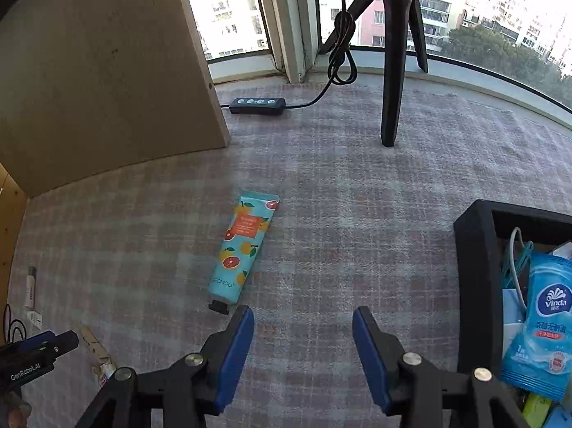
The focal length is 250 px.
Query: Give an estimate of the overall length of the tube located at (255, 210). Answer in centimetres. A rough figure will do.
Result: 11 cm
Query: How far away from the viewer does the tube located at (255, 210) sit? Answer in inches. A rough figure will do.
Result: 9 in
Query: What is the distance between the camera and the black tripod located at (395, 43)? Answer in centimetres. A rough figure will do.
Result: 14 cm
